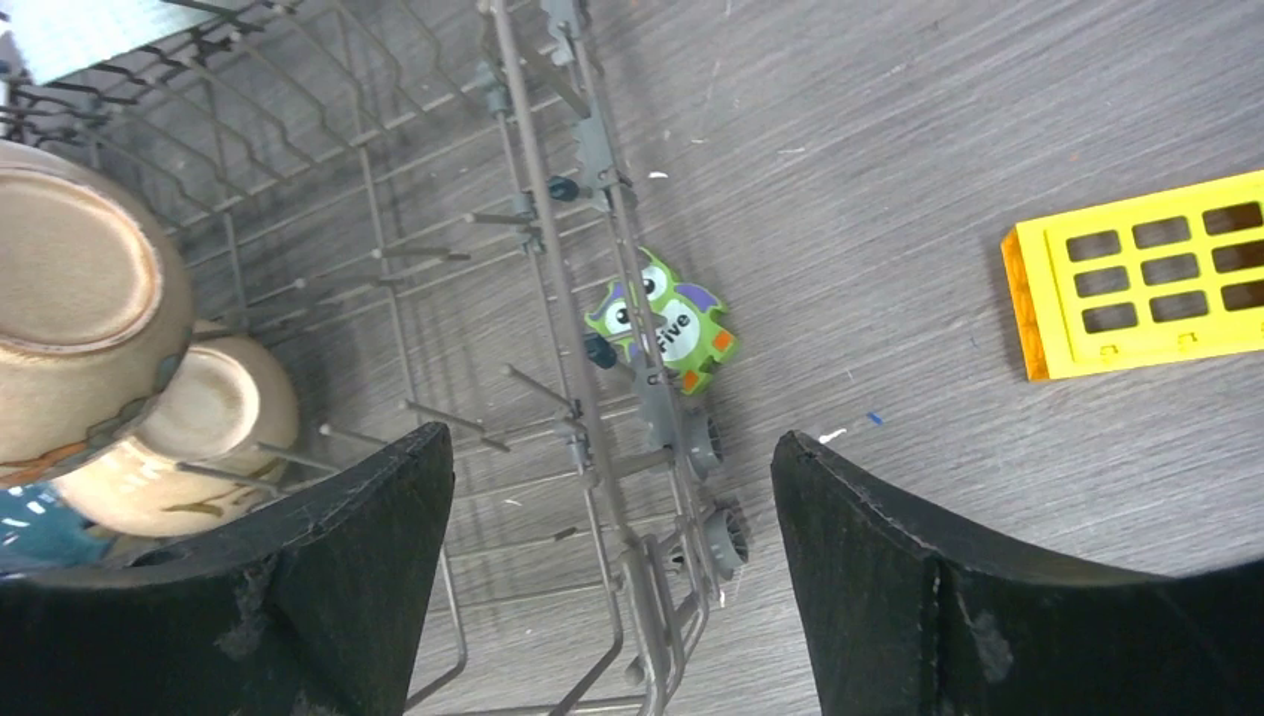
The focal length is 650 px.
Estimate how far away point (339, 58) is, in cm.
42.0
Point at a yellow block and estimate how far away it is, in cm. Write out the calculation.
Location: (1135, 272)
Opposite edges: (1130, 200), (1163, 363)
Span in pixels = √((1163 − 1130)² + (363 − 200)²) = 166 px
Physical span ≈ 6.3 cm
Distance = focal length × physical span ÷ span in pixels = 650 × 6.3 ÷ 166 = 24.7 cm
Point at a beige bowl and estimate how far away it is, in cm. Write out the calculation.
Location: (94, 282)
Opposite edges: (96, 175), (96, 452)
Span in pixels = 452 − 175 = 277 px
Physical span ≈ 9.0 cm
Distance = focal length × physical span ÷ span in pixels = 650 × 9.0 ÷ 277 = 21.1 cm
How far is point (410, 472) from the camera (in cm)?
12.0
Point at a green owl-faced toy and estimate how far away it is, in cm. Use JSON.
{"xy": [695, 343], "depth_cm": 31.3}
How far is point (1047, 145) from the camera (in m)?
0.282
